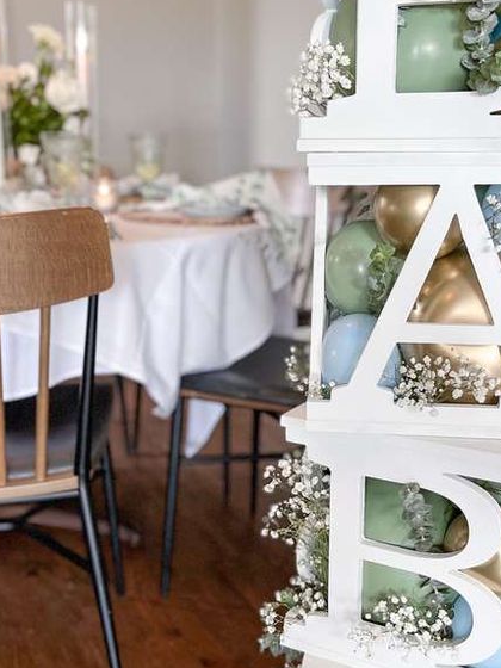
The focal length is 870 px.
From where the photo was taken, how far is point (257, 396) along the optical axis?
5.66 ft

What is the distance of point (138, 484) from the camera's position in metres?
2.43

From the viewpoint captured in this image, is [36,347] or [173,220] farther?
[173,220]

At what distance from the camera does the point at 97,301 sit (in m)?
1.32

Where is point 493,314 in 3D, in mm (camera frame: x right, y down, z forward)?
(261, -21, 931)

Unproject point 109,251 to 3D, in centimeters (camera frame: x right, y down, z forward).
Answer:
(-21, -12, 129)

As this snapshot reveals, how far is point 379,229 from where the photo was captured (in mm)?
1010

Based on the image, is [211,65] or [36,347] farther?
[211,65]

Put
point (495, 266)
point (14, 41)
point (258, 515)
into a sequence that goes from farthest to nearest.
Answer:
point (14, 41) → point (258, 515) → point (495, 266)

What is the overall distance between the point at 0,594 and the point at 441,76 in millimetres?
1458

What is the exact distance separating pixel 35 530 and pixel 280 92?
227cm

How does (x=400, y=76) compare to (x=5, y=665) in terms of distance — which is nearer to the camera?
(x=400, y=76)

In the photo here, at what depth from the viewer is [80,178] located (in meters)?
2.15

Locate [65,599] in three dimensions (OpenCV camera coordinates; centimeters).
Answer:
(-39, 56, 184)

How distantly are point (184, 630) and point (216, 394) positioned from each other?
0.47 meters

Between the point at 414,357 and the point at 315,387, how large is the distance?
13 centimetres

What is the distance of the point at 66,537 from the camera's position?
215 cm

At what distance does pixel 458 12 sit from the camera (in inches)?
35.6

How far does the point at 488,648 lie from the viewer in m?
0.99

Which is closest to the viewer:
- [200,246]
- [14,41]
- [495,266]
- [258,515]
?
[495,266]

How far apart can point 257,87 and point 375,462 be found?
2.77 metres

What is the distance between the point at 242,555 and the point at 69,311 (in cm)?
81

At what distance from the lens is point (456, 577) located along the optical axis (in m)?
0.98
